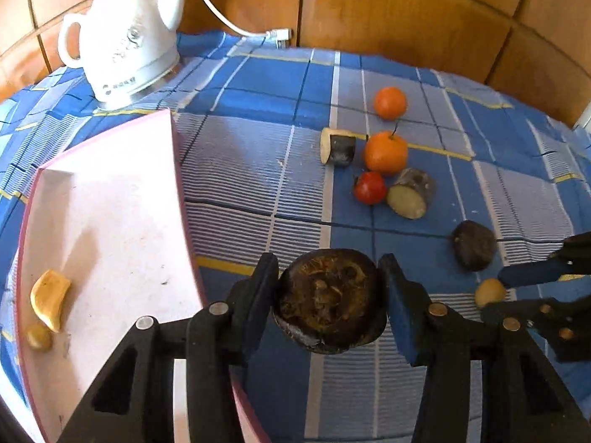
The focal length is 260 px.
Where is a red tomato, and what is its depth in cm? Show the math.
Location: (370, 188)
Endpoints: (365, 204), (376, 172)
Apparent span = sqrt((376 - 365)**2 + (204 - 172)**2) = 34 px
Real span ~ 2.6 cm
Distance from the camera = focal length * real span / apparent span = 260 * 2.6 / 34 = 19.9 cm
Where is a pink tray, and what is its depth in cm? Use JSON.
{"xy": [119, 200], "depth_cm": 16.8}
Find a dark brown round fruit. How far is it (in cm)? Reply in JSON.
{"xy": [329, 303], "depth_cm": 8.9}
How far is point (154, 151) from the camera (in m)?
0.20
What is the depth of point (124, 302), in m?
0.12
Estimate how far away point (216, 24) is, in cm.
35.7
